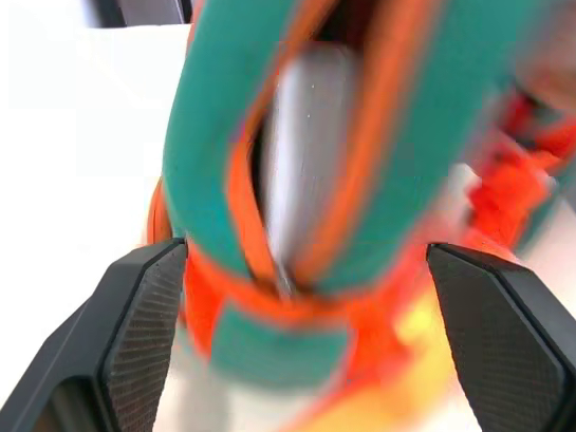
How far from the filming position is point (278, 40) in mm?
90

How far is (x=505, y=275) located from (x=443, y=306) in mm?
25

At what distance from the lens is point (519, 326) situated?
67 millimetres

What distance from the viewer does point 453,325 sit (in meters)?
0.091

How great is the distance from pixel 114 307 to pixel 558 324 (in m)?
0.070

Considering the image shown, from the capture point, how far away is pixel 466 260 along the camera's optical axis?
3.39 inches

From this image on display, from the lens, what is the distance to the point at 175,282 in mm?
94

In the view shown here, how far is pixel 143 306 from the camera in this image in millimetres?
70

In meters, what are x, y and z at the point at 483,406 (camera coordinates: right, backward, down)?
(0.037, -0.078, 0.036)

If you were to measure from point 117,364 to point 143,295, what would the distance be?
1.3 cm

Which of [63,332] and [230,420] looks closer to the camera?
[63,332]

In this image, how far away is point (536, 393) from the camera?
6.3 cm

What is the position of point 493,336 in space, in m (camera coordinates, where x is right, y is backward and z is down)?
(0.037, -0.074, 0.022)

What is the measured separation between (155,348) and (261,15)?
70 millimetres

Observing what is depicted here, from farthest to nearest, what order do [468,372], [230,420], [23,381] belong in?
1. [230,420]
2. [468,372]
3. [23,381]

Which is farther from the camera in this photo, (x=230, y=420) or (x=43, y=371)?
(x=230, y=420)

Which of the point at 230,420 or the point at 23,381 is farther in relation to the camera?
the point at 230,420

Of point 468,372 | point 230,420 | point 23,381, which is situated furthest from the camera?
point 230,420

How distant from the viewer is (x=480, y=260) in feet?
0.268

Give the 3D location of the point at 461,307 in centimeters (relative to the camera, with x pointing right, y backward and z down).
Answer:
(3.7, -8.8, 2.0)

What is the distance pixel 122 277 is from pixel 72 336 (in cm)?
1.4

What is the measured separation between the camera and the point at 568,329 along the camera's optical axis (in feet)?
0.210
